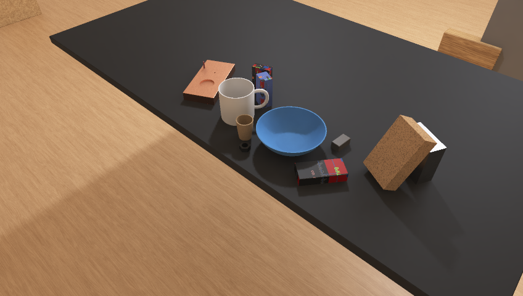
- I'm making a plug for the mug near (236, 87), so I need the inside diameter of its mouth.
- approx. 94 mm
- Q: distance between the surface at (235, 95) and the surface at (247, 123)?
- approx. 125 mm
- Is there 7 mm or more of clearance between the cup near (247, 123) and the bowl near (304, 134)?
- yep
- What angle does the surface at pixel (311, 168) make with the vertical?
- approx. 90 deg
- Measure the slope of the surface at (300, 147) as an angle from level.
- approx. 2 deg
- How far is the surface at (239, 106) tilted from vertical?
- approx. 1 deg
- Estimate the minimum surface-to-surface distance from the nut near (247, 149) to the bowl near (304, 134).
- approx. 32 mm
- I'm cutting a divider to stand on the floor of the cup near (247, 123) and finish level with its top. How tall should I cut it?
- approx. 56 mm
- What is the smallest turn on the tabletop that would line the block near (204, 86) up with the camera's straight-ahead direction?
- approx. 16 deg
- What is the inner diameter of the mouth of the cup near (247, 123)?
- approx. 41 mm
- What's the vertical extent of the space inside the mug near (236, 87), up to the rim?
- approx. 88 mm
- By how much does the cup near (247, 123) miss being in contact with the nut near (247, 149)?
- approx. 17 mm
